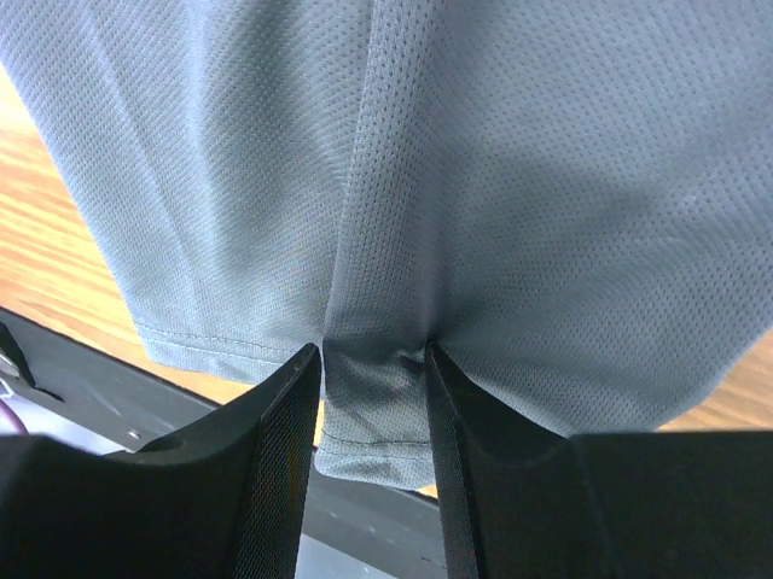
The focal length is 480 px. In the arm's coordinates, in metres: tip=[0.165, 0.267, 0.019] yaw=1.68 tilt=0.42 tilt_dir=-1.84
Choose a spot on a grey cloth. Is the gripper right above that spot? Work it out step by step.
Grey cloth: pixel (524, 183)
Where the gripper would land: (371, 353)
Offset right in the image ≈ 0.036 m
Offset up in the image ≈ 0.062 m
Image right, in the arm's axes = (cos(yaw), sin(yaw)) = (cos(1.68), sin(1.68)) = (-0.109, 0.994)
Image up, in the arm's axes = (-sin(yaw), cos(yaw)) = (-0.994, -0.109)
Move = offset right · image right + offset up · image up = 0.036 · (-0.109, 0.994) + 0.062 · (-0.994, -0.109) = (-0.066, 0.029) m
Target = tip + move = (0.165, 0.267) + (-0.066, 0.029) = (0.099, 0.296) m
Length of the move = √((-0.066)² + 0.029²) = 0.072 m
Lined up (within 0.02 m)? 0.072 ≥ 0.02, so no
